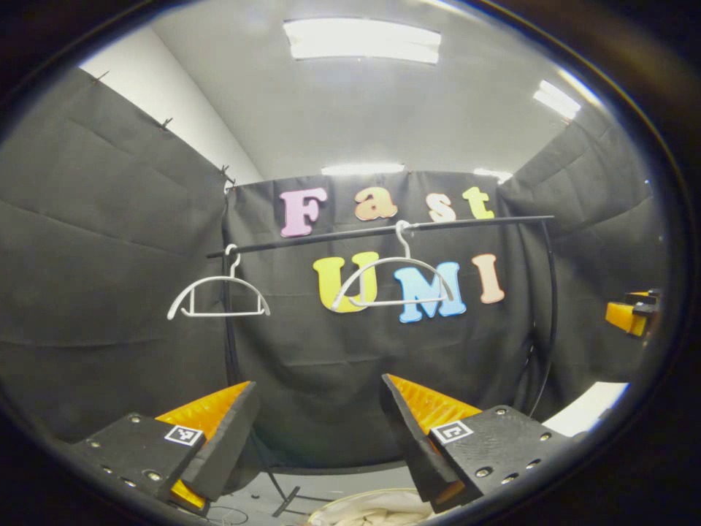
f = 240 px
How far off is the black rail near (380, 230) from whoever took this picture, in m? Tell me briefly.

Looking through the camera, the black rail near (380, 230) is about 0.575 m away.

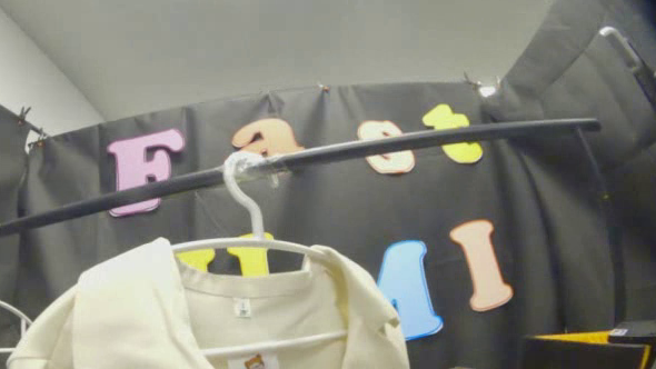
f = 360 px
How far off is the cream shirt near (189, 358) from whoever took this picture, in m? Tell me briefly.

Looking through the camera, the cream shirt near (189, 358) is about 0.192 m away.

